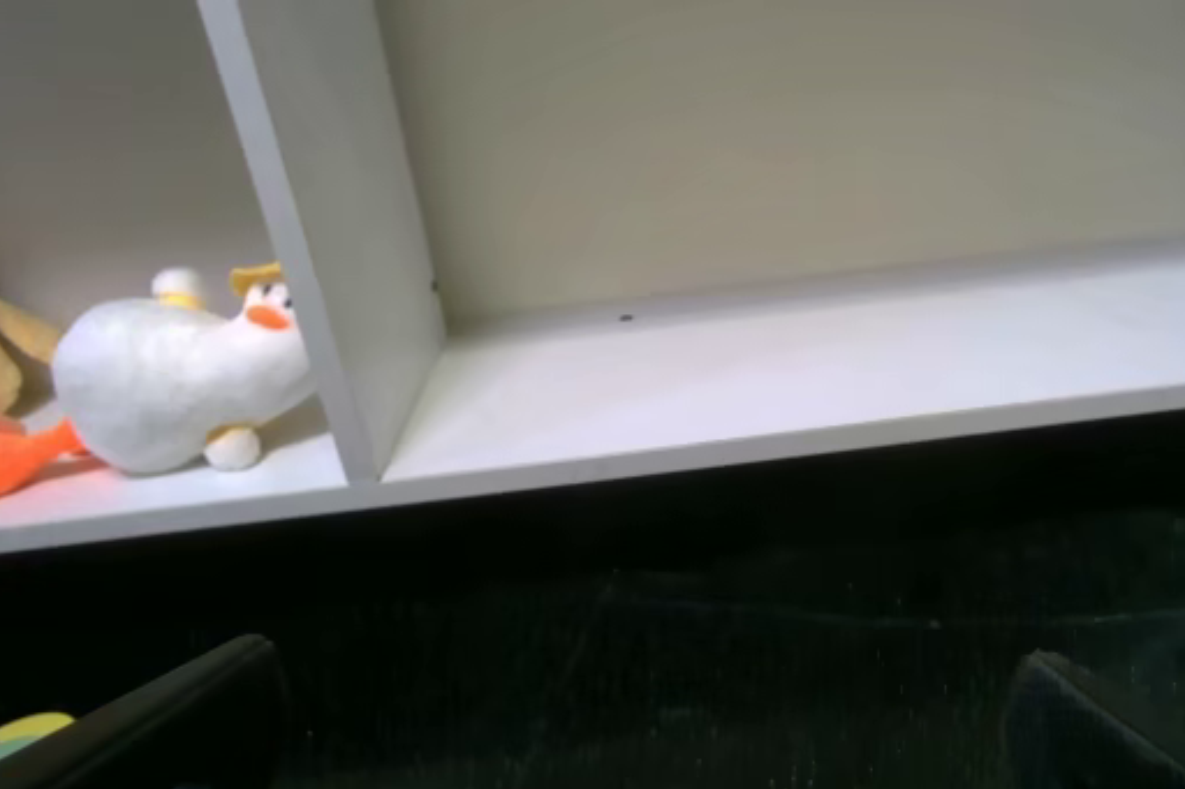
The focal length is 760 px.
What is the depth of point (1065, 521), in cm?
37.9
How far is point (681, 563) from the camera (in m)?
0.387
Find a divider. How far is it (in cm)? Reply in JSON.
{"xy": [297, 47], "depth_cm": 28.3}
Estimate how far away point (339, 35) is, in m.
0.334
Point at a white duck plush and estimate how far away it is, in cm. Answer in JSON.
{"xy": [174, 378], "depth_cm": 31.5}
